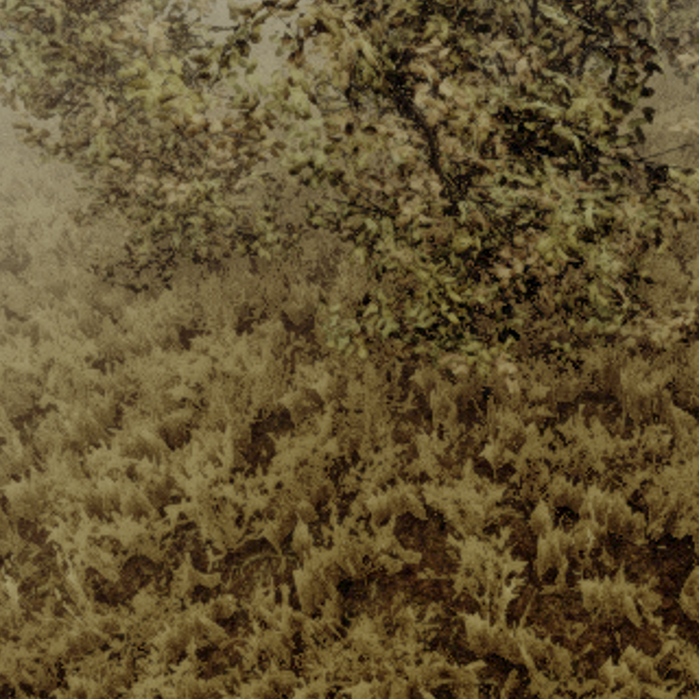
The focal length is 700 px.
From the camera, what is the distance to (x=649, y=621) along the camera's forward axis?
397 cm

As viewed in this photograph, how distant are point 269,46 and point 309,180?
9.36 meters

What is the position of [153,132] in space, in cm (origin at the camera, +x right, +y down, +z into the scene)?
(-140, -159, 495)

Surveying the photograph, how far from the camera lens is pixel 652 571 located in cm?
420

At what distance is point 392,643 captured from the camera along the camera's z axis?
3741 mm

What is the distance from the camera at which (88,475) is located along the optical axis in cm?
510

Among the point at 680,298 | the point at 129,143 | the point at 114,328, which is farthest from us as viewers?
the point at 114,328

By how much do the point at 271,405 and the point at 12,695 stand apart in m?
2.29

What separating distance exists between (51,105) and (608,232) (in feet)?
12.1

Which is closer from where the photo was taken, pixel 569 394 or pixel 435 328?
pixel 435 328

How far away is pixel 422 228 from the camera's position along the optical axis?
394cm

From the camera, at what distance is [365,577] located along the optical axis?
14.5 ft

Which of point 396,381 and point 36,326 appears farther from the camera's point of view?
point 36,326

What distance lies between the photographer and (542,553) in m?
4.18

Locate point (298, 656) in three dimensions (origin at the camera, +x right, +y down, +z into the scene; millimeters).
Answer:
(-262, 1616, 4038)

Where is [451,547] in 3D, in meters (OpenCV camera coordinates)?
(0.64, 1.19, 4.49)

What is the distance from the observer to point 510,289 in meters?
3.72

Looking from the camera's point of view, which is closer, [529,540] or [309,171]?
[529,540]

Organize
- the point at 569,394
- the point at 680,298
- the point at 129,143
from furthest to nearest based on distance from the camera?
the point at 680,298
the point at 569,394
the point at 129,143

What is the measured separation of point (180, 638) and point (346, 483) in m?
1.32

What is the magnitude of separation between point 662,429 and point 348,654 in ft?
8.29

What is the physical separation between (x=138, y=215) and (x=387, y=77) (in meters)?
3.42

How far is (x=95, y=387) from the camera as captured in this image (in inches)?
232
